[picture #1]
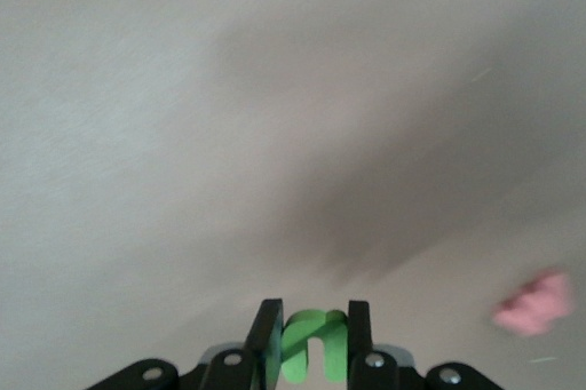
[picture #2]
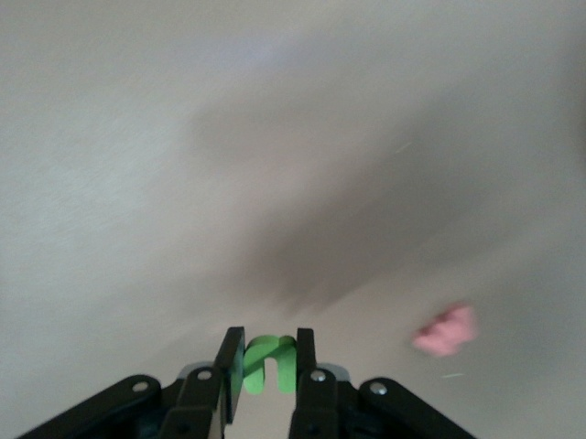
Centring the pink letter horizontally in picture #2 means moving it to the left.
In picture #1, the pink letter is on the right.
